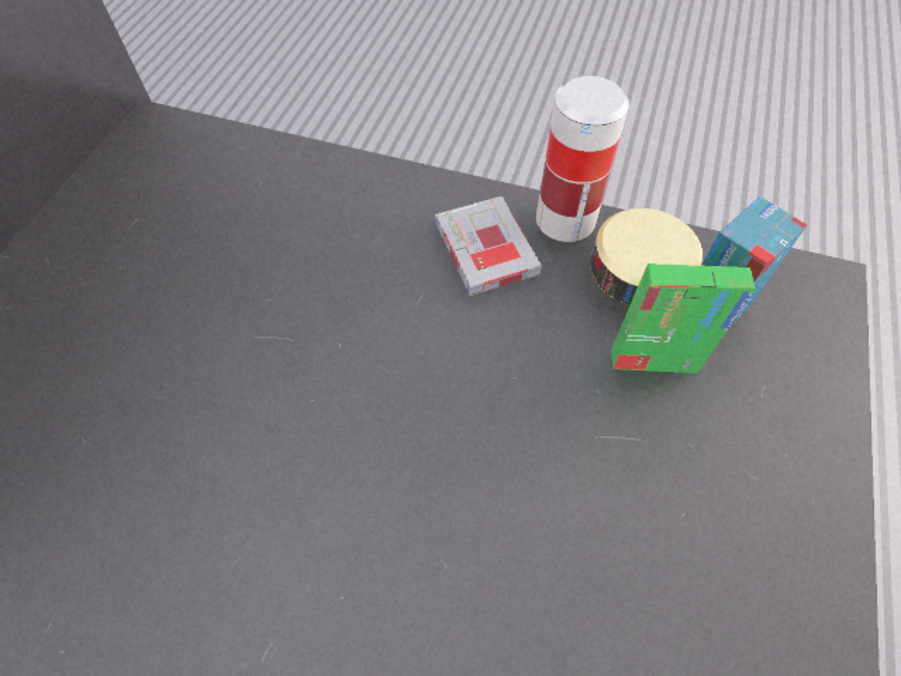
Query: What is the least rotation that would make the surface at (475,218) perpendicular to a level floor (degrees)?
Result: 90
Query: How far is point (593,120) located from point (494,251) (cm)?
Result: 13.6
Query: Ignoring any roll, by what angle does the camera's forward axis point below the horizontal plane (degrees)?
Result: 58
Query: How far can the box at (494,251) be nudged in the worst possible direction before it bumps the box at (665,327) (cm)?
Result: 9.0
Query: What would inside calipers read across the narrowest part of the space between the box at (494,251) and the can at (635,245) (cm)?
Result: 4.3
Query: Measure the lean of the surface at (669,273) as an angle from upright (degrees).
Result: 90
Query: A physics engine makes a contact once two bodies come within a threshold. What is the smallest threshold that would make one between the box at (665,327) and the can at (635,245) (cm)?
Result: 3.9
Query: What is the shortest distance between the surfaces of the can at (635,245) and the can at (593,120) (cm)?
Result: 1.1
